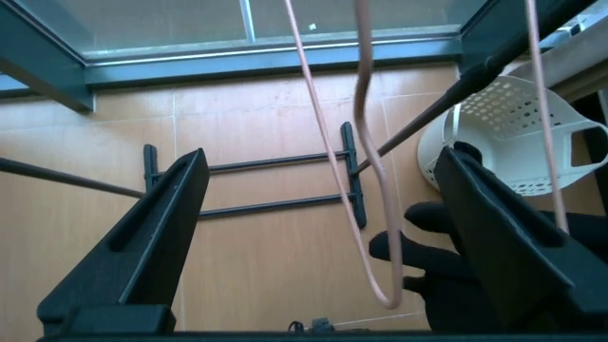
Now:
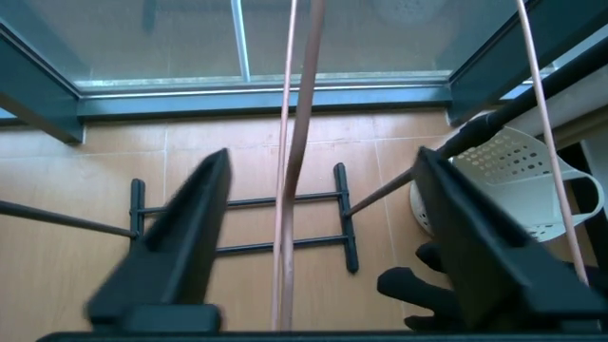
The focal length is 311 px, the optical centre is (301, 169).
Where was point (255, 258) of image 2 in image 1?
[264, 217]
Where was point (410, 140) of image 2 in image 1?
[419, 96]
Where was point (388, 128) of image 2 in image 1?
[395, 85]
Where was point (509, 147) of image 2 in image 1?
[520, 100]
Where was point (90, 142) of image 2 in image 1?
[101, 110]
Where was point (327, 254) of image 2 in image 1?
[335, 211]
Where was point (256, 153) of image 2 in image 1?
[262, 115]
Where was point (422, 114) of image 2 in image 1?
[431, 69]
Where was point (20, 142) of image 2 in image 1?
[35, 112]
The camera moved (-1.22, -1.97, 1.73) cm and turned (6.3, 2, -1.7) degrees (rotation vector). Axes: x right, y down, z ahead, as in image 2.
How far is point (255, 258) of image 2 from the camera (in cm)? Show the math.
Match in image 1: (264, 217)
Lens distortion: small
Corrected for the turn = (264, 217) rotated by (-6.3, -2, 1.7) degrees = (250, 252)
Disparity in y = 252 − 258 = -6 px, too small to triangulate
Estimated depth ≈ 106.3 cm
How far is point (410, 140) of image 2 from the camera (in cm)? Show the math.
Match in image 1: (419, 96)
Lens distortion: small
Corrected for the turn = (419, 96) rotated by (-6.3, -2, 1.7) degrees = (406, 135)
Disparity in y = 135 − 140 = -5 px, too small to triangulate
Estimated depth ≈ 128.2 cm
